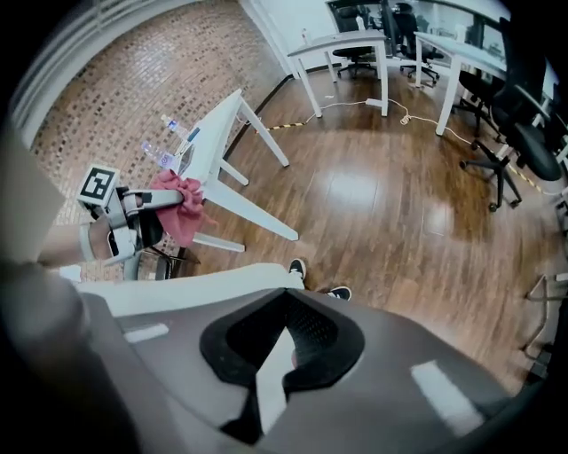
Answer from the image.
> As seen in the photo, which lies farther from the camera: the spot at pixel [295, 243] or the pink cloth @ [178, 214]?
the spot at pixel [295, 243]
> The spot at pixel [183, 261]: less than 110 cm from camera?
no
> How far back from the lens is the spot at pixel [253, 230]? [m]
about 1.096 m
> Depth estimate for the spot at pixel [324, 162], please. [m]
about 1.041 m
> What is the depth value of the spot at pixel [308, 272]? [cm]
about 83.2 cm
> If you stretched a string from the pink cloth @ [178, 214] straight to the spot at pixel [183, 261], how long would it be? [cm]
about 167.6 cm
